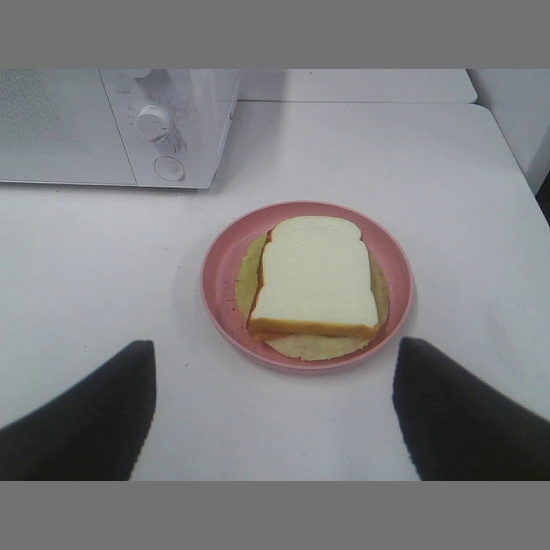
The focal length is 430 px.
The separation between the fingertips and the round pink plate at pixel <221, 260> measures 346 millimetres.
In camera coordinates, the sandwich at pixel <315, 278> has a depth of 396 millimetres.
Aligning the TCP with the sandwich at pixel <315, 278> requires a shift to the right.
